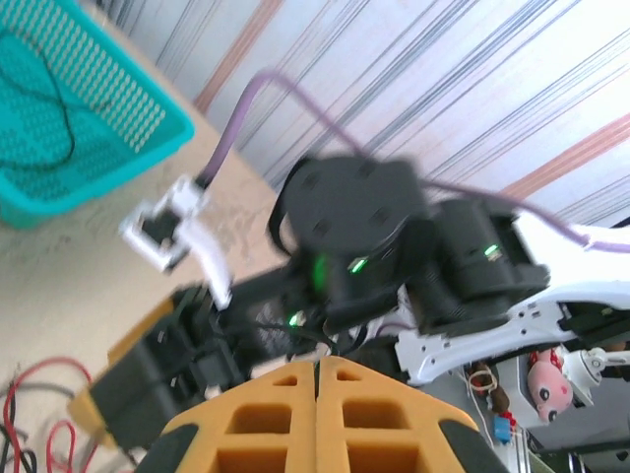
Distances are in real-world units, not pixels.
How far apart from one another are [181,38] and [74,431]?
674 mm

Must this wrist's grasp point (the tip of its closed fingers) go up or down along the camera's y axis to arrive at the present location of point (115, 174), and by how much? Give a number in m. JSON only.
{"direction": "up", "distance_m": 0.097}

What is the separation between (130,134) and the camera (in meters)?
0.548

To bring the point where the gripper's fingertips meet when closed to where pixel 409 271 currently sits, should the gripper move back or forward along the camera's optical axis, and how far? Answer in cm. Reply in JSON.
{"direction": "forward", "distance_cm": 11.9}

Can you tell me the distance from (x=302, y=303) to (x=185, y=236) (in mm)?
78

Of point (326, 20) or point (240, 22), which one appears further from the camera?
point (240, 22)

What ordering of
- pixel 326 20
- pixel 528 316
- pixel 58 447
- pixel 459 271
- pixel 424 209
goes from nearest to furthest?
pixel 424 209
pixel 459 271
pixel 58 447
pixel 528 316
pixel 326 20

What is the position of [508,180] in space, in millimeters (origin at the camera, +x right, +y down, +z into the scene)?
(344, -93, 665)

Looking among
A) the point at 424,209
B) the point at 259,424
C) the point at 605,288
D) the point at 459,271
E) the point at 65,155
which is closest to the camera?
the point at 259,424

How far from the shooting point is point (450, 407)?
0.214ft

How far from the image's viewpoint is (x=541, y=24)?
1.781 ft

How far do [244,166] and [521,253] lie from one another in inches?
22.30

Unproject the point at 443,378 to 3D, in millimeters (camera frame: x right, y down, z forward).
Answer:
(278, 304, 803)

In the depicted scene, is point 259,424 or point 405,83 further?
point 405,83

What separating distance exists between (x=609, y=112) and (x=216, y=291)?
0.644m

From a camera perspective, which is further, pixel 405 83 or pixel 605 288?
pixel 405 83

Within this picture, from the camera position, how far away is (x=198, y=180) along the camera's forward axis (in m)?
0.215

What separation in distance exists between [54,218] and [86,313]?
122mm

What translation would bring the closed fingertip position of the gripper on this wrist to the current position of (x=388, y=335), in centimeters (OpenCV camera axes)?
(10.1, 10.0, 41.4)

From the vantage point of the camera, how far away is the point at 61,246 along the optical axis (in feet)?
1.426

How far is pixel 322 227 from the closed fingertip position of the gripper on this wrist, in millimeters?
85

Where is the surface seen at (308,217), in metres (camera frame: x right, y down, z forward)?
(-0.001, -0.007, 0.173)

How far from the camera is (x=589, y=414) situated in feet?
5.868

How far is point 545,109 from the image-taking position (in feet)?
1.947

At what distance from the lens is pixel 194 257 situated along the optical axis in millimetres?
549

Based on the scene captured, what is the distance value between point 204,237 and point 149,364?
75 millimetres

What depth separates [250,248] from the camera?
0.632 meters
